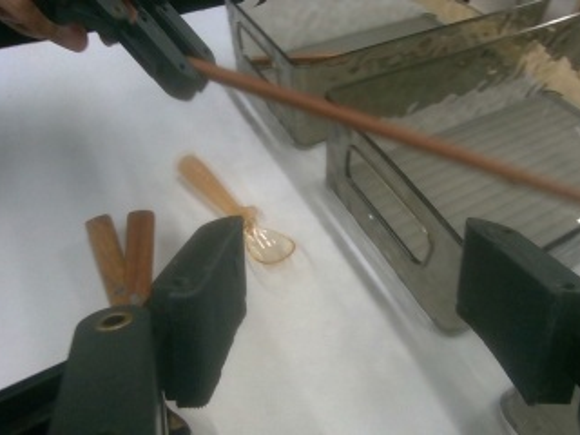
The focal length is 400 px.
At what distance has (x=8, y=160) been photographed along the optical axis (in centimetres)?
33.5

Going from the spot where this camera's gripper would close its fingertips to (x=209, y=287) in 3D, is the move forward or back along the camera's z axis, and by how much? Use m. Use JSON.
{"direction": "back", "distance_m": 0.037}

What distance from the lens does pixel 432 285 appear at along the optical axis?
0.211 metres

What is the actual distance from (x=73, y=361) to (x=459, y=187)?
287mm

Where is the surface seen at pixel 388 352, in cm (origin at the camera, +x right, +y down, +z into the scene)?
(5.6, 7.7, 22.1)

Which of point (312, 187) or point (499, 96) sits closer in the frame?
point (312, 187)

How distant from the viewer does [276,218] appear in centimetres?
28.5

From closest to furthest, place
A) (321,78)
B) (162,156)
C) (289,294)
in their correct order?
(289,294)
(321,78)
(162,156)

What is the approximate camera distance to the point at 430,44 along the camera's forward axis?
0.302 meters

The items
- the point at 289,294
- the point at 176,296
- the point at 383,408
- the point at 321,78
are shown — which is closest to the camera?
the point at 176,296

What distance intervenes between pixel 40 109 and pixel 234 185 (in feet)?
0.697

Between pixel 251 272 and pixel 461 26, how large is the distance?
251mm

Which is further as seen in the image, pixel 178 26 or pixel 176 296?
pixel 178 26

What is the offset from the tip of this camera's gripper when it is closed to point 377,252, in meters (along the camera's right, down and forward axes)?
(0.043, 0.017, 0.151)

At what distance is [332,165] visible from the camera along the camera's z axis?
0.918 feet

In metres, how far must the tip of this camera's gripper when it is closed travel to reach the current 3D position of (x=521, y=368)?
0.052

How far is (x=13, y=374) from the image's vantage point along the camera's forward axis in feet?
0.740

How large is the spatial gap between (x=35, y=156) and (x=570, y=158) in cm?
44.0

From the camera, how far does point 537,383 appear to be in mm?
71

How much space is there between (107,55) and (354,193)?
13.04 inches

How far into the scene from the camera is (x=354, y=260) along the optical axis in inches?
10.23

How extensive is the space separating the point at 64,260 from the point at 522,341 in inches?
10.95

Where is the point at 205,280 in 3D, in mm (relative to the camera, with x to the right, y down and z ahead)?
(-15, 11, 73)

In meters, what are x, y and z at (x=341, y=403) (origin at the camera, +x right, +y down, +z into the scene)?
(0.027, 0.098, 0.205)

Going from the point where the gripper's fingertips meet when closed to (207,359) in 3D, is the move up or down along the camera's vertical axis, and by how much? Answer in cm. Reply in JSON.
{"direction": "down", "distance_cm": 2.0}

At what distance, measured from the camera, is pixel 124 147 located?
0.340m
